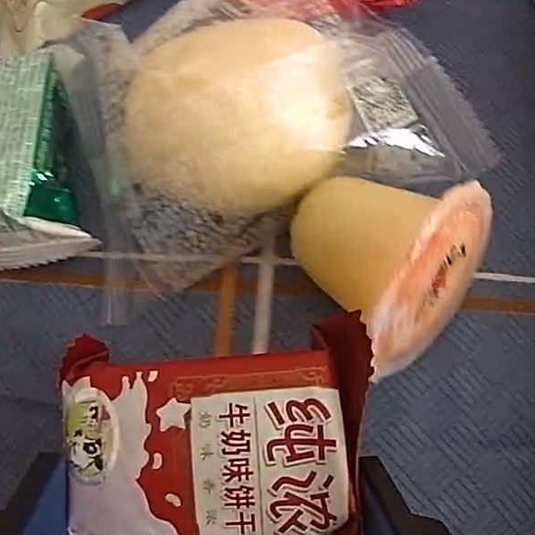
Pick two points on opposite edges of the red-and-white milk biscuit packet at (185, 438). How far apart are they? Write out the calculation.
Real span ~ 6.1 cm
Opposite edges: (64, 448), (360, 424)
Span in the image = sqrt((360 - 64)**2 + (448 - 424)**2) = 297 px
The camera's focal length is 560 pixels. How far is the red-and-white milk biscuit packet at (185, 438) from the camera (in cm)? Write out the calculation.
Distance from the camera = focal length * real span / span in the image = 560 * 6.1 / 297 = 11.5 cm
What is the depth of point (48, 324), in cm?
14.9
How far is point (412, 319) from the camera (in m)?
0.110
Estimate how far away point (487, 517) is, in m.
0.117
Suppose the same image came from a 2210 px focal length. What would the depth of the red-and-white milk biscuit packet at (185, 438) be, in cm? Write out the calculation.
Distance from the camera = focal length * real span / span in the image = 2210 * 6.1 / 297 = 45.4 cm
